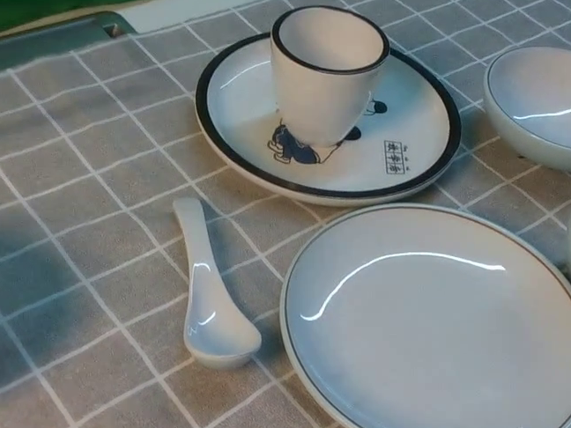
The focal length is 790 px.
Q: Grasp planning: width of the cup at pixel <329, 55>? I need it in centimetres. Number only.
A: 7.0
